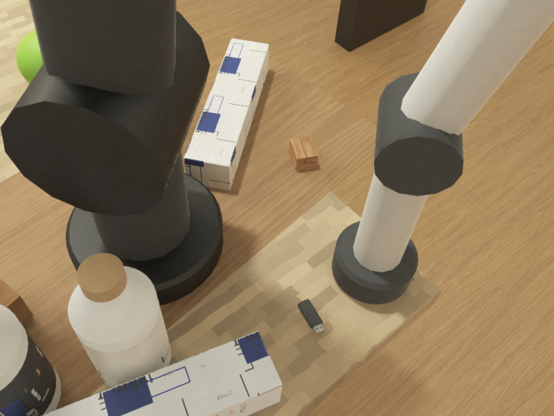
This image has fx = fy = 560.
Query: Please give distance of the box at pixel (228, 115) from the bottle at pixel (118, 319). Reply in plain English.
Result: The direct distance between the box at pixel (228, 115) and the bottle at pixel (118, 319) works out to 11.4 inches.
Query: Along the viewing direction, how far away is the box at pixel (228, 115)? Reply in plain English.
Result: The box at pixel (228, 115) has a depth from the camera of 23.5 inches.
Query: From the camera, how far is the block at pixel (302, 153)? Reply in plain English.
Result: The depth of the block at pixel (302, 153) is 23.5 inches.
Query: Checking: how far is the plug at pixel (311, 315) from my camera right now? Reply in plain English.
Result: The photo places the plug at pixel (311, 315) at a depth of 19.5 inches.
Query: I need the actual distance from pixel (235, 335) to the block at pixel (302, 153), not the on-screen one. Reply in plain English.
Result: The distance from pixel (235, 335) to the block at pixel (302, 153) is 8.3 inches.
